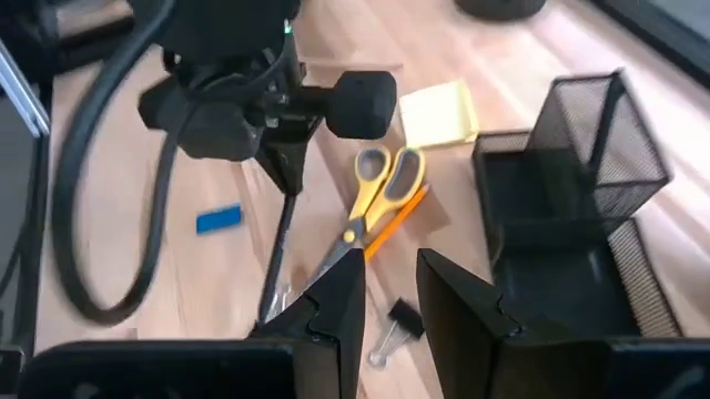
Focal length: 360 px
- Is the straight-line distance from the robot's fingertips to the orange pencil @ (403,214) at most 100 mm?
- no
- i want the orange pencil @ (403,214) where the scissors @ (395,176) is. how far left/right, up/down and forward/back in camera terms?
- left 6 mm, up 37 mm and forward 18 mm
